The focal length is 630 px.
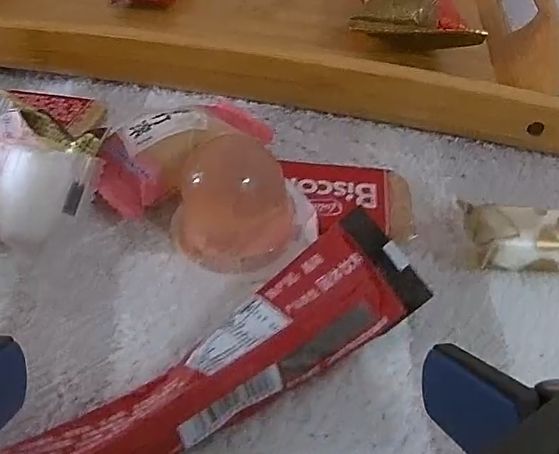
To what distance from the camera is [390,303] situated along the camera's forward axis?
0.624ft

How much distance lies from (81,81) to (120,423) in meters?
0.188

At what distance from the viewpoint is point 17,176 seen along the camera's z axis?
0.196 metres

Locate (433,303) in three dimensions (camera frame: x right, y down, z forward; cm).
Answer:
(5.0, 2.5, 20.6)

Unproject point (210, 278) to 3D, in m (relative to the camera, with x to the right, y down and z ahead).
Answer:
(-0.022, 0.017, 0.207)

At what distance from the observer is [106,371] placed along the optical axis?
18.0cm

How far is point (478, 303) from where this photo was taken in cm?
20.8

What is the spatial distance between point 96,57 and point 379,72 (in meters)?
0.125

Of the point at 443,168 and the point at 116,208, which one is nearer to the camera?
the point at 116,208

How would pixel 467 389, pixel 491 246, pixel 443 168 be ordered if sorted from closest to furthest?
pixel 467 389, pixel 491 246, pixel 443 168

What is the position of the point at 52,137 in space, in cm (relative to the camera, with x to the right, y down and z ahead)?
(-8.3, -3.3, 22.4)

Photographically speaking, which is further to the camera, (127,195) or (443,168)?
(443,168)

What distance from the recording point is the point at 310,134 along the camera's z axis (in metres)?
0.267

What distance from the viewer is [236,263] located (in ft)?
0.677

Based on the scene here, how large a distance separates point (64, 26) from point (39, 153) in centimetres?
10.1

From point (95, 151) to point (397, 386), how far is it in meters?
0.131

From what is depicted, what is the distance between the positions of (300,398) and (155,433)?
0.145 feet

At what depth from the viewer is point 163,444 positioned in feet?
0.505

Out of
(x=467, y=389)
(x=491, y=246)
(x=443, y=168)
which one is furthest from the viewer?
(x=443, y=168)

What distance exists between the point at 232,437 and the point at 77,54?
0.620ft

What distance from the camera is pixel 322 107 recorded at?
27.2cm

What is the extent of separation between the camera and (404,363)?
18.8cm
